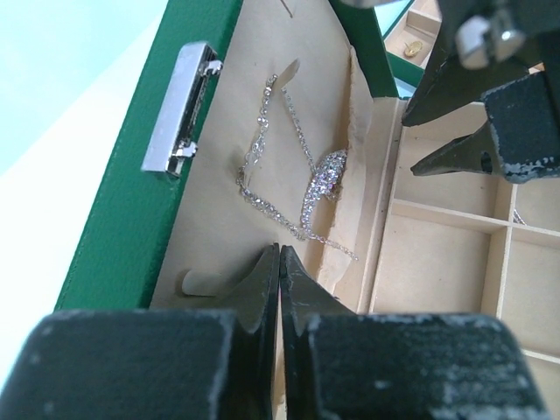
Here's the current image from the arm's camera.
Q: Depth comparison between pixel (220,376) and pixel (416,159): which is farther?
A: I think pixel (416,159).
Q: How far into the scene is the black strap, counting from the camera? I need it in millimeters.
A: I don't see a black strap.
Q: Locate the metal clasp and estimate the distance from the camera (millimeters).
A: (179,109), 82 mm
